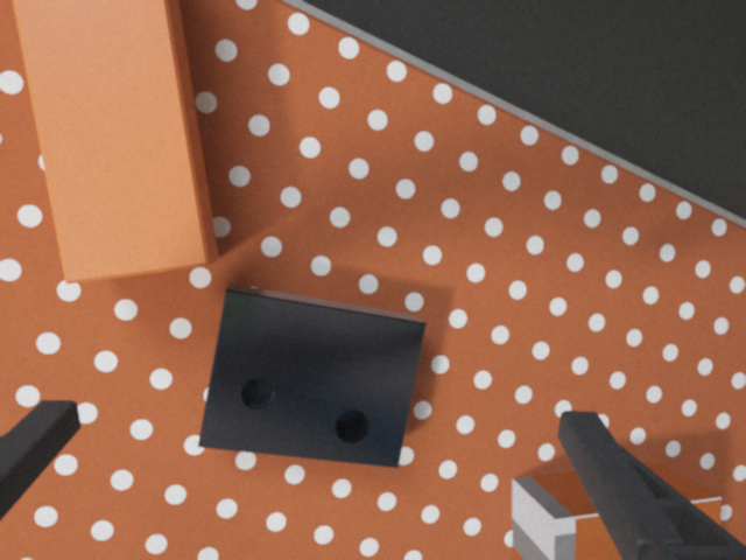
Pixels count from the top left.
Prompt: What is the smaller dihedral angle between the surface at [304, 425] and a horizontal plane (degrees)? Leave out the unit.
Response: 0

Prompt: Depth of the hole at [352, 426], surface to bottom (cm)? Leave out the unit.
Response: 1

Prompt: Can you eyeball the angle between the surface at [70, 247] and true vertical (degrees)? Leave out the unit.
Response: 90

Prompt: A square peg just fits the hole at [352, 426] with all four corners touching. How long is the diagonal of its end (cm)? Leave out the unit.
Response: 1

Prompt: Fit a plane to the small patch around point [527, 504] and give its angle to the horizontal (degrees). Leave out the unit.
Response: 90

